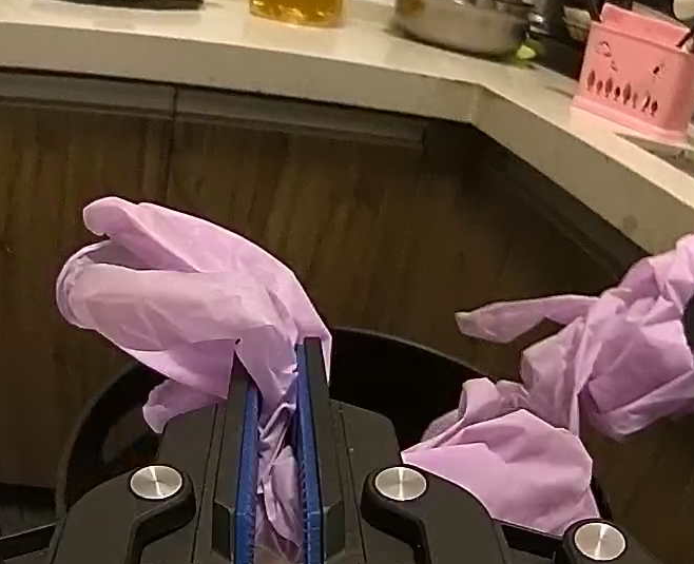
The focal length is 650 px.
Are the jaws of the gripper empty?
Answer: No, the jaws are holding a thin, crumpled purple item.
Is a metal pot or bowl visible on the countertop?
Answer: Yes, it is visible.
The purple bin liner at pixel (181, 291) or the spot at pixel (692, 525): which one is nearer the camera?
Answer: purple bin liner at pixel (181, 291)
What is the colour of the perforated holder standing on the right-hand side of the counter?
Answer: The holder is pink.
